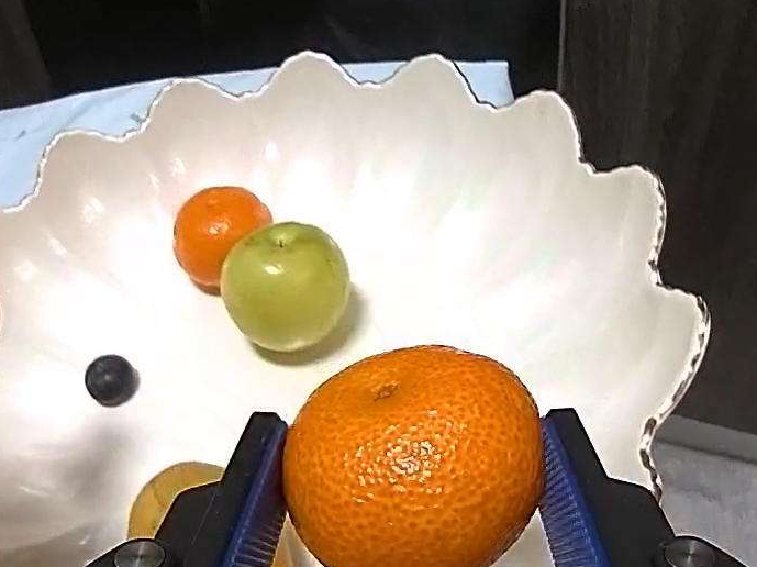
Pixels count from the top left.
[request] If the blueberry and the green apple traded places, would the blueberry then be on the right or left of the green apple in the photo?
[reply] Right.
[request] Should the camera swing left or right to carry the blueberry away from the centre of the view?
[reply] Right.
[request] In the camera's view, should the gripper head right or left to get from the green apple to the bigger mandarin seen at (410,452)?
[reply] Right.
